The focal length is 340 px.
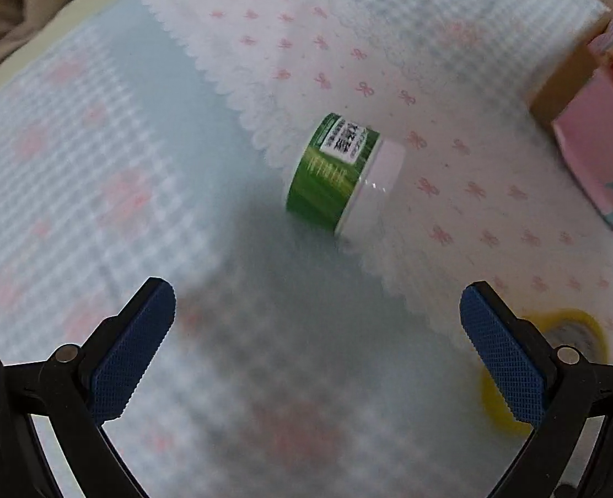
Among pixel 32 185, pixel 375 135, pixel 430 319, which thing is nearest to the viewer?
pixel 375 135

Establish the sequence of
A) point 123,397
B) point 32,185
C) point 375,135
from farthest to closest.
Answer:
point 32,185, point 375,135, point 123,397

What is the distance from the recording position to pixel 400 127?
0.245m

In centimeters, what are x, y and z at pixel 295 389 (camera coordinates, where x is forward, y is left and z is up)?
(20.8, 0.8, -9.2)

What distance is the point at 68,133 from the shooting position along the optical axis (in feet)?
0.830

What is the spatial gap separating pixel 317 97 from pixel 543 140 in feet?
0.681

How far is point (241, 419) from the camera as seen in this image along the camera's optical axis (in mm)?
203

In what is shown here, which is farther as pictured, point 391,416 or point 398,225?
point 398,225

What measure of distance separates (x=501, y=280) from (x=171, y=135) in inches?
10.95

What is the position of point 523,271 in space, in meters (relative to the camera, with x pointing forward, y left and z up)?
(0.219, -0.162, -0.024)

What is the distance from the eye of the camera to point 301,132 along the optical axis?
246mm

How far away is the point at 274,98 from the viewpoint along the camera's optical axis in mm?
253

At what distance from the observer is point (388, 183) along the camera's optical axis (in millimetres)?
175

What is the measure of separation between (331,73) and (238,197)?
131 mm

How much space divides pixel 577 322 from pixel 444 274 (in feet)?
0.356

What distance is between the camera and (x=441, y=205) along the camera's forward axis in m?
0.232

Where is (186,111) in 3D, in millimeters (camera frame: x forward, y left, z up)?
(253, 102, 110)

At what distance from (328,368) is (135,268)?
0.150 metres

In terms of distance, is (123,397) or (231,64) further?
(231,64)

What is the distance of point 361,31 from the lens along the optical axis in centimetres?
26.6

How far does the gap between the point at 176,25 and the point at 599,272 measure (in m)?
0.470

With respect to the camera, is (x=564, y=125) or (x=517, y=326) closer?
(x=517, y=326)

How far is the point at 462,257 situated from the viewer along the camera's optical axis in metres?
0.224
